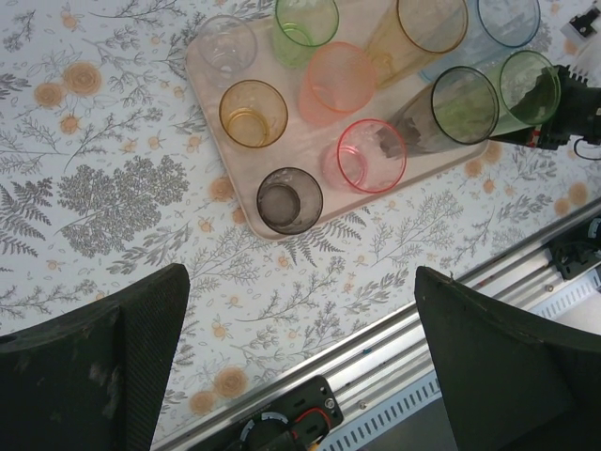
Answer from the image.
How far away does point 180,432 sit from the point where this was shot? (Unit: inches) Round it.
Roughly 18 inches.
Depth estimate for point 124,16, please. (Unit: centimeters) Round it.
Close to 44 centimeters.
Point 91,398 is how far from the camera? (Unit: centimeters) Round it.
Somewhere near 8 centimeters.
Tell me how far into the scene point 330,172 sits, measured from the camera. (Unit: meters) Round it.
Roughly 0.49 meters from the viewpoint.
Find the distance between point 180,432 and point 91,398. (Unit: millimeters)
It's about 435 millimeters.
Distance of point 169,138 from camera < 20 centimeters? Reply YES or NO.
NO
